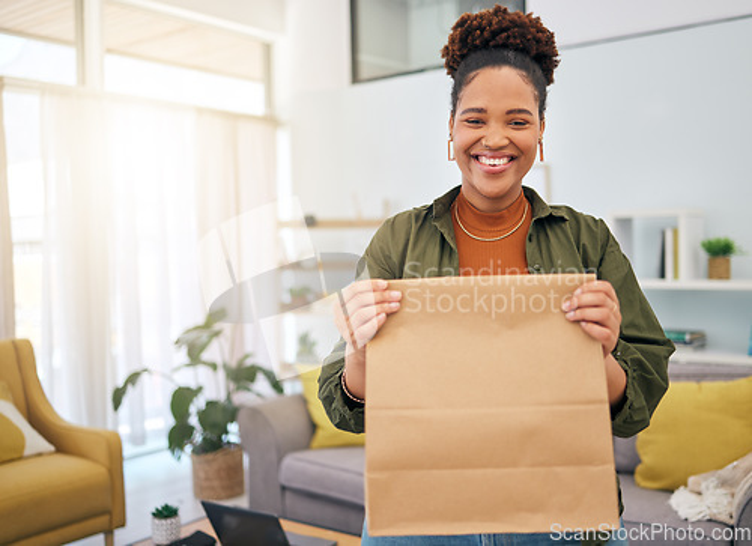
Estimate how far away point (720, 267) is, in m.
2.916
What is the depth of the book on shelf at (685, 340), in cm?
301.2
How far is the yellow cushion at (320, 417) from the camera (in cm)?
312.4
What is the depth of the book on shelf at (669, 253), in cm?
299.6
